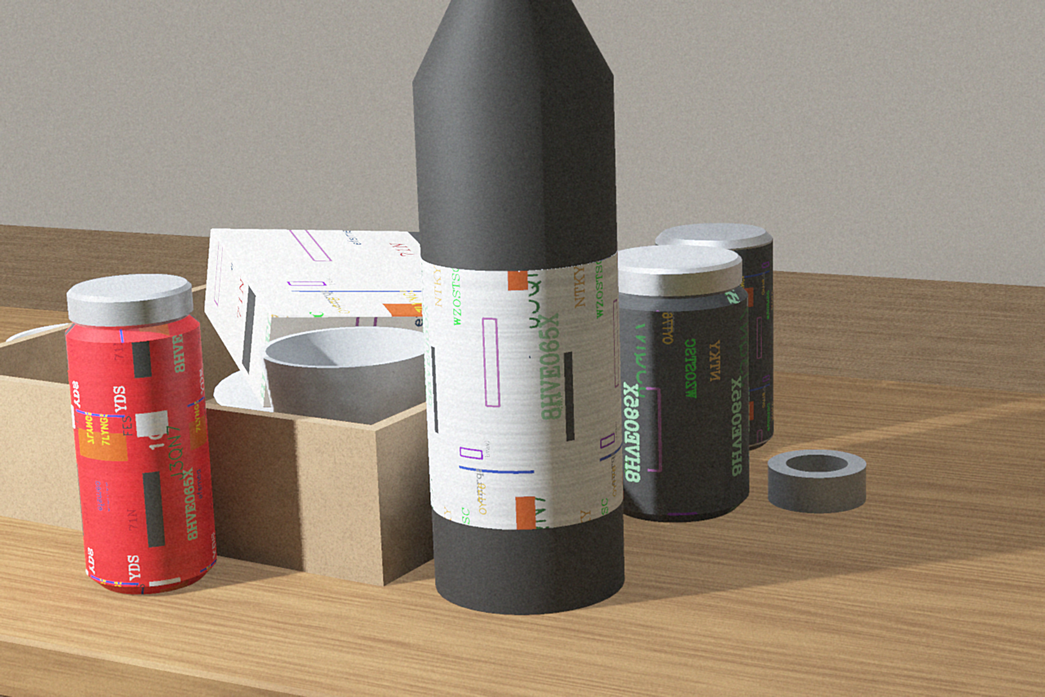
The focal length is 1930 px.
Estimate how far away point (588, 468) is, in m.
0.848
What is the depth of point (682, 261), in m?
0.959
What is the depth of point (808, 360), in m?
4.694
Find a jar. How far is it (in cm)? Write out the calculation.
Pixel: (140, 432)
Edge pixels: (128, 275), (152, 593)
Apparent span = √((152 − 128)² + (593 − 275)²) = 319 px
True span ≈ 14.7 cm
Distance from the camera = focal length × true span / apparent span = 1930 × 14.7 / 319 = 88.9 cm
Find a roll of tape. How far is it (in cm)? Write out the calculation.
Pixel: (816, 481)
Edge pixels: (768, 481), (865, 481)
Apparent span = 865 − 768 = 97 px
True span ≈ 4.9 cm
Distance from the camera = focal length × true span / apparent span = 1930 × 4.9 / 97 = 97.5 cm
